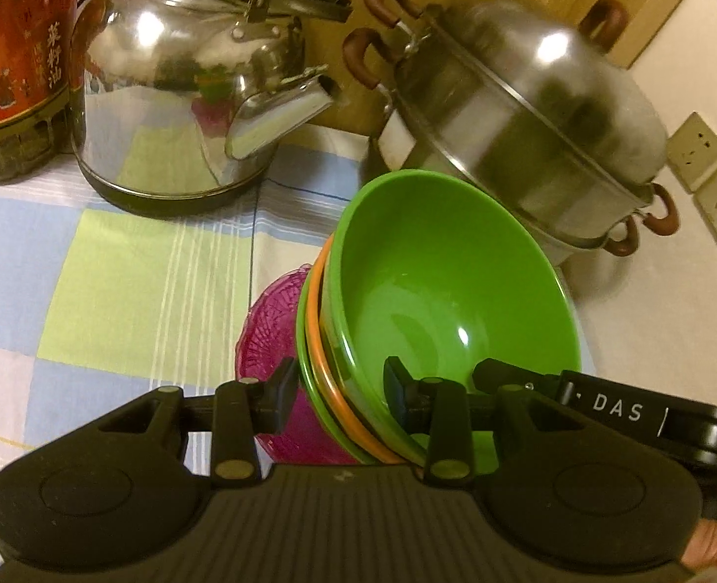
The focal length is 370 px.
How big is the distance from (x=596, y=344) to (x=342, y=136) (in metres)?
0.479

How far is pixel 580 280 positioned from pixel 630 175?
11.94 inches

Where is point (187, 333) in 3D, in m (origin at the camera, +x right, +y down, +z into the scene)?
(-0.136, 0.034, 0.270)

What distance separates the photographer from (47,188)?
0.849ft

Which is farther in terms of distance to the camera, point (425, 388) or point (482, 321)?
point (482, 321)

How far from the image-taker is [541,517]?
0.150 feet

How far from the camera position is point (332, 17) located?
0.253m

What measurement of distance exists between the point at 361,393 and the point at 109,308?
24.2 centimetres

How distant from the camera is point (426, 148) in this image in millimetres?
279

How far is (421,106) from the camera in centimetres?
26.8

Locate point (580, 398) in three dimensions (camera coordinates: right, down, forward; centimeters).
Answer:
(9.5, 4.6, 13.2)

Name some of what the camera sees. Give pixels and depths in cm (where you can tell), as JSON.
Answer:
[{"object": "steamer pot", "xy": [525, 126], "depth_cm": 22.0}, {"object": "kettle", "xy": [180, 91], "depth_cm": 21.8}, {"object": "pink glass bowl", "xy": [274, 357]}]

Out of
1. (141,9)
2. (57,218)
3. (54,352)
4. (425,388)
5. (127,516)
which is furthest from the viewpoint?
(57,218)

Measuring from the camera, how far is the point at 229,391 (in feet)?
0.311

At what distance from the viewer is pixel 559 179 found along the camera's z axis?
240mm

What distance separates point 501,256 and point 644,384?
0.383 meters

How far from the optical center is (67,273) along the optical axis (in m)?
0.240

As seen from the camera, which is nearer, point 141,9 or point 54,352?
point 141,9
